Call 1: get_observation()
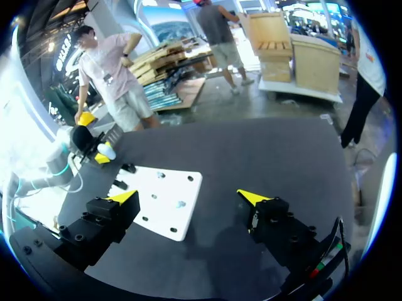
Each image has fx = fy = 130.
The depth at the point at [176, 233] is two hundred nineteen millimetres.
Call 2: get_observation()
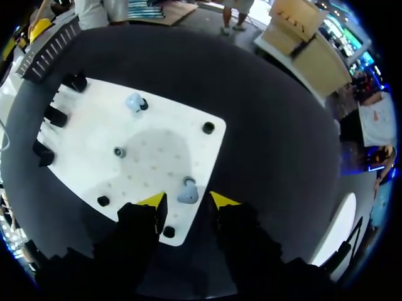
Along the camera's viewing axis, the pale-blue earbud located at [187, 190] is one hundred seven millimetres out.
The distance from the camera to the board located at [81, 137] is one hundred twenty-seven millimetres.
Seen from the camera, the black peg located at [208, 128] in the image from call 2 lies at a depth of one hundred forty-one millimetres.
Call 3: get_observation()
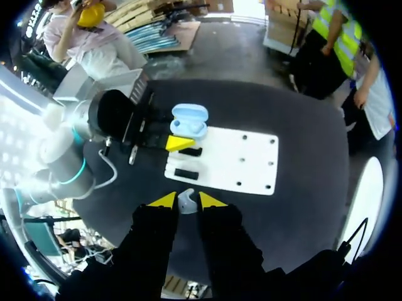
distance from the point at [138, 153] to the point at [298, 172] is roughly four hundred eighty-two millimetres
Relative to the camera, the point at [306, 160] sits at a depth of two hundred eighty-two millimetres.
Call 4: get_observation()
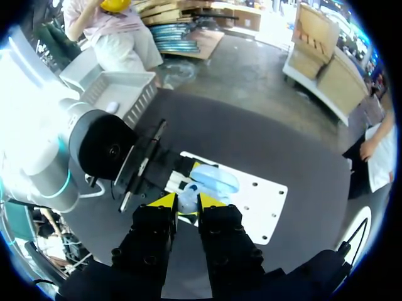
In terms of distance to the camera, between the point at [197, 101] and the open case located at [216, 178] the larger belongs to the point at [197, 101].
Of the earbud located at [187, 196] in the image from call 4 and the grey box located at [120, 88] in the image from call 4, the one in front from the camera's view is the earbud.
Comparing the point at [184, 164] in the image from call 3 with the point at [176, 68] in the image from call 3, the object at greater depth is the point at [176, 68] in the image from call 3.
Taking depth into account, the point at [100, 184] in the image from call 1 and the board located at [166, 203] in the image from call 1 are three hundred thirty-nine millimetres apart.
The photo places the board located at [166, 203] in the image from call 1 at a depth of two hundred seventy-four millimetres.
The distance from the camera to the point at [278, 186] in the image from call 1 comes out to two hundred thirteen millimetres.
